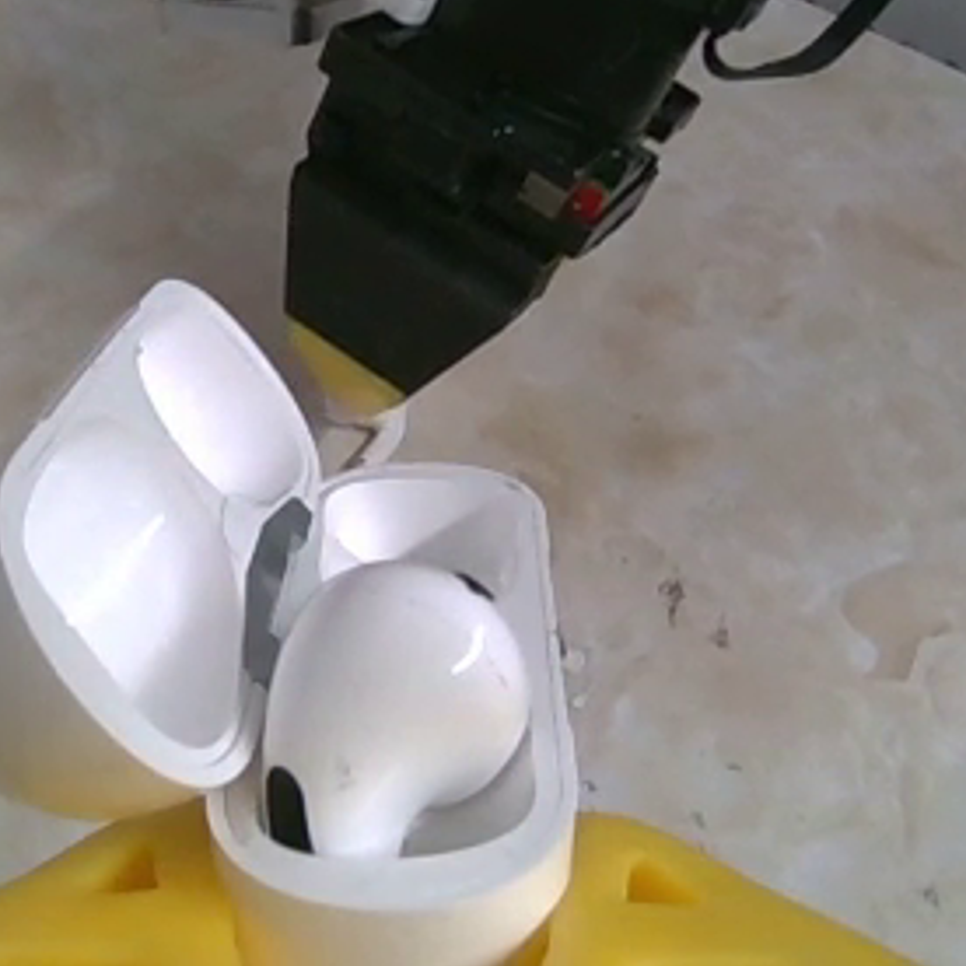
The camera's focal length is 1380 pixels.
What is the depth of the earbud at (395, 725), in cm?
7.7
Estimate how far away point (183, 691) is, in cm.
8.0
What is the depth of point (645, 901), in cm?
8.2
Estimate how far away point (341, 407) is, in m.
0.339
